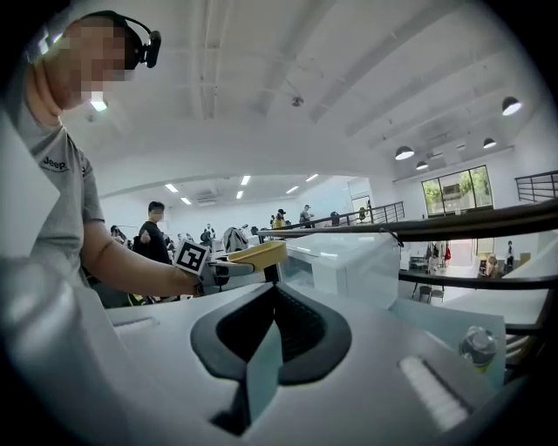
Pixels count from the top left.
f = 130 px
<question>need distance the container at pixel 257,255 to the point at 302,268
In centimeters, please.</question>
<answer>46</answer>
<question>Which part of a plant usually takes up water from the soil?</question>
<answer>The roots usually take up water from the soil.</answer>
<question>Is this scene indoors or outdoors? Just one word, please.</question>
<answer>Indoors</answer>
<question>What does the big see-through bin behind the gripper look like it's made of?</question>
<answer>Clear or translucent plastic</answer>
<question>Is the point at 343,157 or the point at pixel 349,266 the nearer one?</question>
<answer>point at pixel 349,266</answer>
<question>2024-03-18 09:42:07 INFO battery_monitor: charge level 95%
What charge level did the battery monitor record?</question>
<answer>The battery monitor recorded a charge level of 95%.</answer>
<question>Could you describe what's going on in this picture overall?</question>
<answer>A person in a grey shirt with a device strapped to their head is reaching toward a yellowish object, with a black-and-white square marker near their hand. Behind them is a bright, white-walled room with several other people, ceiling lights and black railings. The view is a wide fisheye one, with dark gripper jaws in the foreground.</answer>
